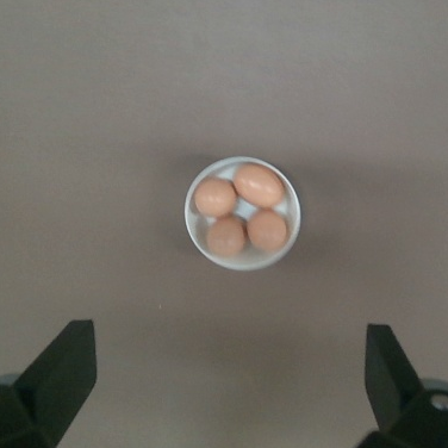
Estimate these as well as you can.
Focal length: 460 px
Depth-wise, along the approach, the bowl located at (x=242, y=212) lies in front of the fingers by 0.34 m.
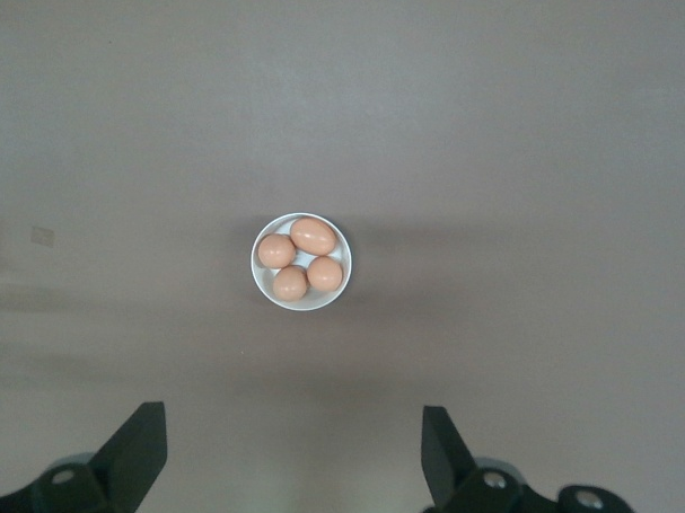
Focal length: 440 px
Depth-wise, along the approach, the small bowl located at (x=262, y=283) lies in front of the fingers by 0.37 m.
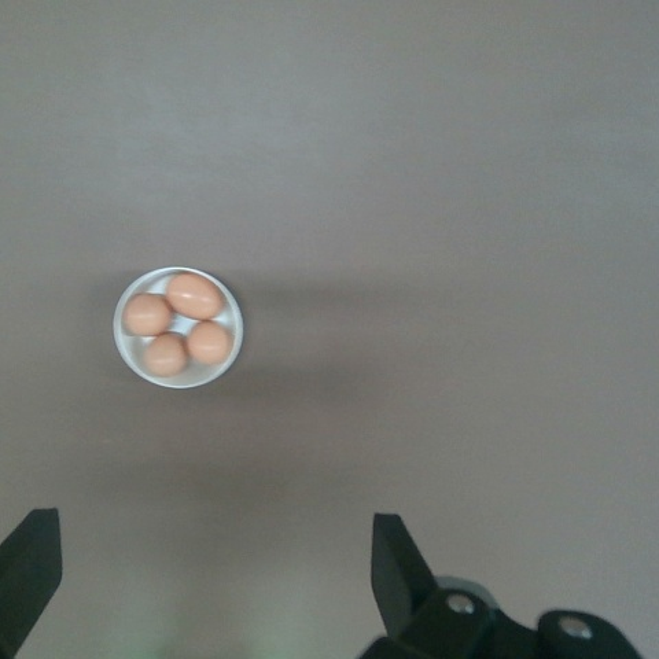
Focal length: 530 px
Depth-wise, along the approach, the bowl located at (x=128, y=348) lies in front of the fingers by 0.36 m.
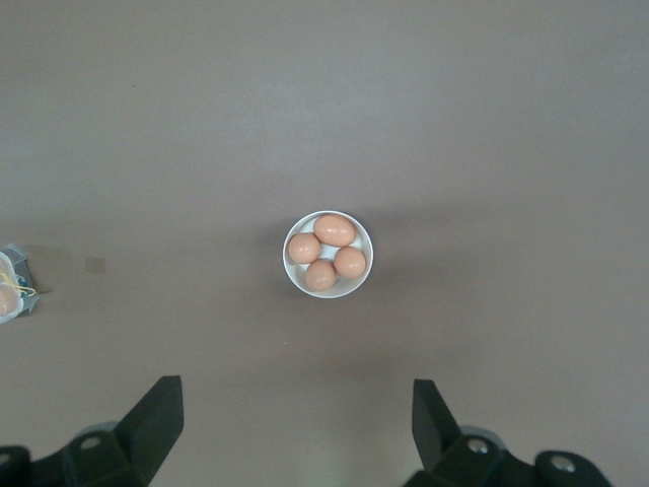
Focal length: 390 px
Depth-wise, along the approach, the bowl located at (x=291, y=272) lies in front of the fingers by 0.37 m.
